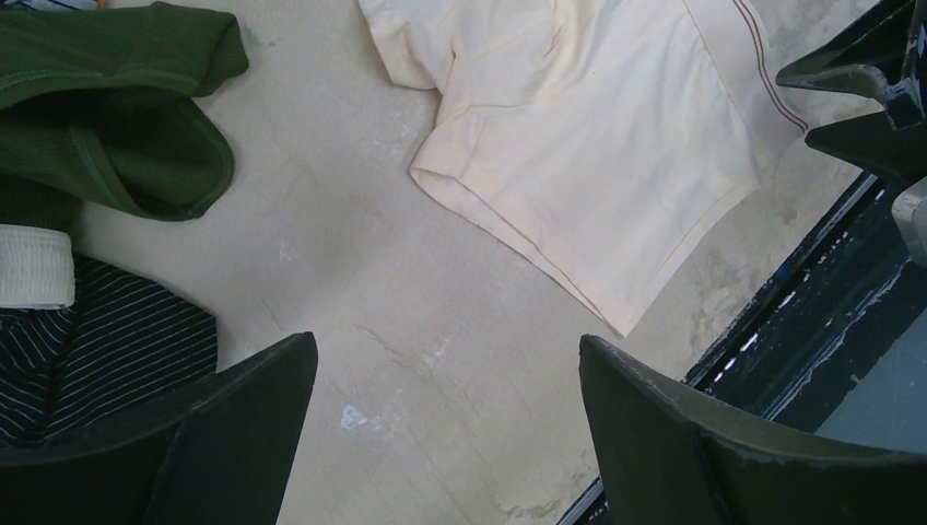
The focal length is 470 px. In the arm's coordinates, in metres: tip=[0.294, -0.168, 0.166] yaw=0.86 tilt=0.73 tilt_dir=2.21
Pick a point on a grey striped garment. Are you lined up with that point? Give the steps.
Grey striped garment: at (101, 354)
Where the gripper would land if it went straight down: (408, 271)
Error right in the picture ~ -0.169 m
Error up in the picture ~ -0.040 m
Picture right, in the arm's axes = (cos(yaw), sin(yaw)) = (cos(0.86), sin(0.86)) = (0.652, 0.758)
Picture up, in the arm's axes = (-sin(yaw), cos(yaw)) = (-0.758, 0.652)
Move = error right * picture right + error up * picture up = -0.169 * (0.652, 0.758) + (-0.040) * (-0.758, 0.652) = (-0.080, -0.154) m
Target = tip + move = (0.294, -0.168) + (-0.080, -0.154) = (0.214, -0.322) m
Length of the move = sqrt((-0.080)**2 + (-0.154)**2) = 0.174 m
Lined up (within 0.02 m)? 0.174 >= 0.02, so no
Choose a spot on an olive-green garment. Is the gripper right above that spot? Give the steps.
Olive-green garment: at (110, 139)
Where the gripper would land if it went straight down: (408, 271)
Error right in the picture ~ -0.141 m
Error up in the picture ~ 0.072 m
Picture right, in the arm's axes = (cos(yaw), sin(yaw)) = (cos(0.86), sin(0.86)) = (0.652, 0.758)
Picture up, in the arm's axes = (-sin(yaw), cos(yaw)) = (-0.758, 0.652)
Move = error right * picture right + error up * picture up = -0.141 * (0.652, 0.758) + 0.072 * (-0.758, 0.652) = (-0.147, -0.060) m
Target = tip + move = (0.294, -0.168) + (-0.147, -0.060) = (0.147, -0.228) m
Length of the move = sqrt((-0.147)**2 + (-0.060)**2) = 0.159 m
Lined up (within 0.02 m)? 0.159 >= 0.02, so no
